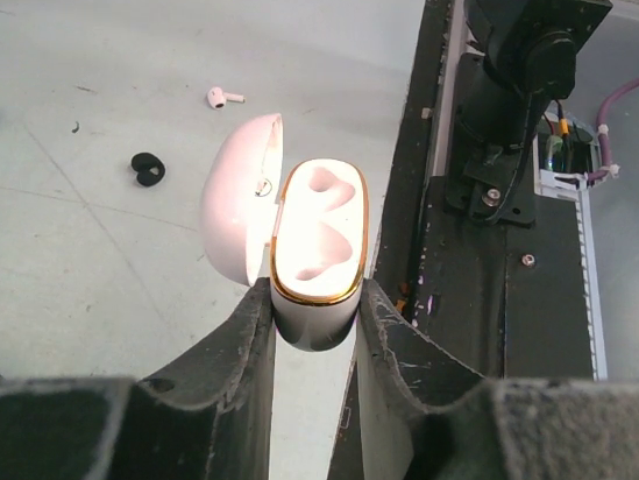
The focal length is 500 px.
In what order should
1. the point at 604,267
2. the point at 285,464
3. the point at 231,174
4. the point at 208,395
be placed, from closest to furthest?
the point at 208,395
the point at 231,174
the point at 285,464
the point at 604,267

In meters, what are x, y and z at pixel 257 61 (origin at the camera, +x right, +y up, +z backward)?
(-0.057, 0.167, -0.464)

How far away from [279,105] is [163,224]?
0.152m

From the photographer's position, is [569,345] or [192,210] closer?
[569,345]

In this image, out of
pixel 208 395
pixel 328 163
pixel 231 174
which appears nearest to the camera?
pixel 208 395

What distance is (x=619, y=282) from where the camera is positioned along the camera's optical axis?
14.15 inches

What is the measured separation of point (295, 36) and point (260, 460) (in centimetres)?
46.4

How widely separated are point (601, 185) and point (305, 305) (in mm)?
388

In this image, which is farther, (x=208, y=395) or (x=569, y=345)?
(x=569, y=345)

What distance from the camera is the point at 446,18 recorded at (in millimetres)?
545

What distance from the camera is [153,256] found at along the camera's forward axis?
13.38 inches

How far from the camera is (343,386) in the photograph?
0.303 meters

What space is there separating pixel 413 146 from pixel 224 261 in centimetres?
34.7

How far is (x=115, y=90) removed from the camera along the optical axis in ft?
1.394

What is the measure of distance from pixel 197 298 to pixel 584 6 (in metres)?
0.300

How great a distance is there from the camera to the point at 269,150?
126mm

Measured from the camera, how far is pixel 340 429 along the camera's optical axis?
29.0 cm

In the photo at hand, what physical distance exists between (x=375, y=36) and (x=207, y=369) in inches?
19.09

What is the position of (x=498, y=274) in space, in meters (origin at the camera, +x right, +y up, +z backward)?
(0.127, -0.024, -0.353)

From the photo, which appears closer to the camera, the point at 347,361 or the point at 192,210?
the point at 347,361

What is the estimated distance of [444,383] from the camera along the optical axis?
74 mm

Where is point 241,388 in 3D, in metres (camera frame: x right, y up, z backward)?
(-0.012, -0.022, -0.075)

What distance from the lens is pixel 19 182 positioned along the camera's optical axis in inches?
14.28
